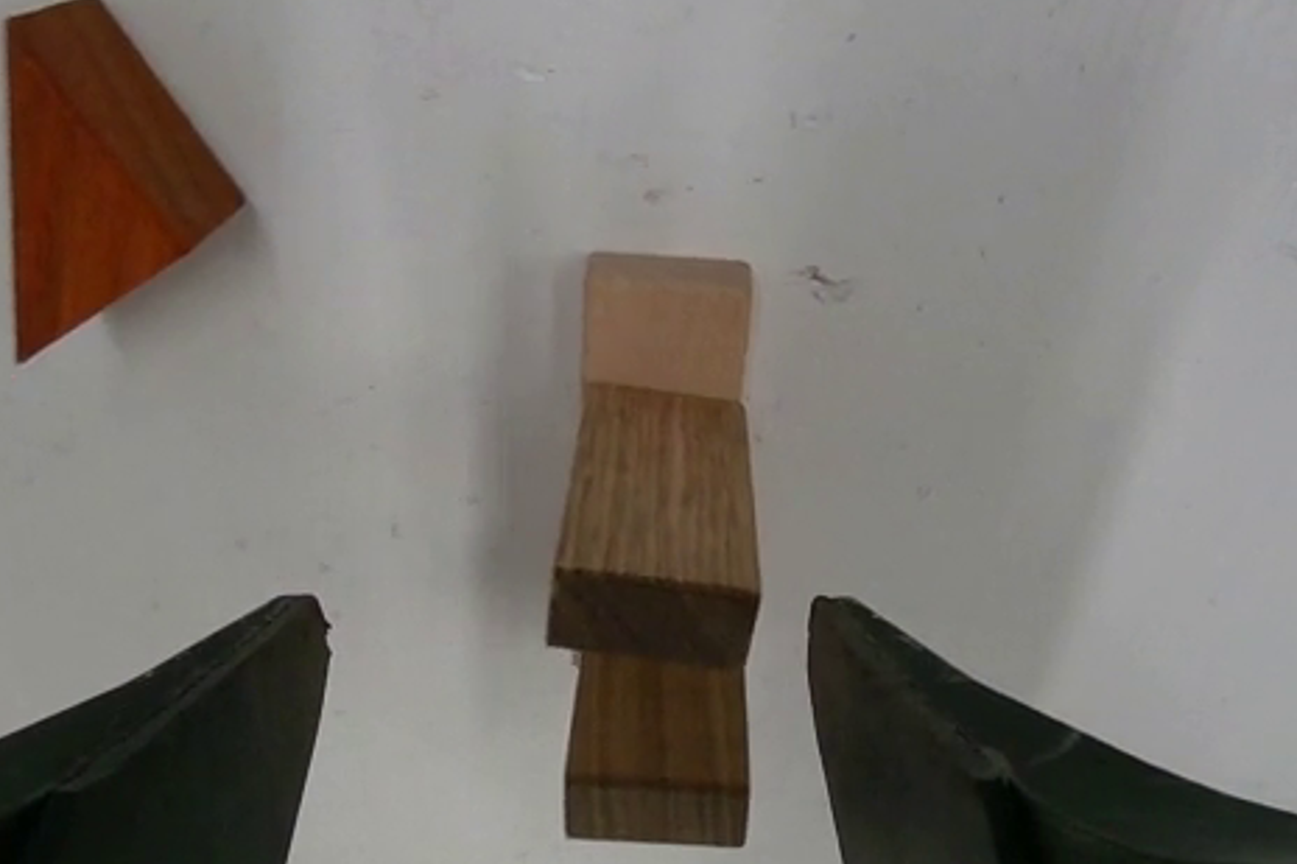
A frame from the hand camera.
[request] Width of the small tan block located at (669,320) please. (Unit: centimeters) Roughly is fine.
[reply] about 3 centimeters
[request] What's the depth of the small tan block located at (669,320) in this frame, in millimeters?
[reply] about 194 millimeters
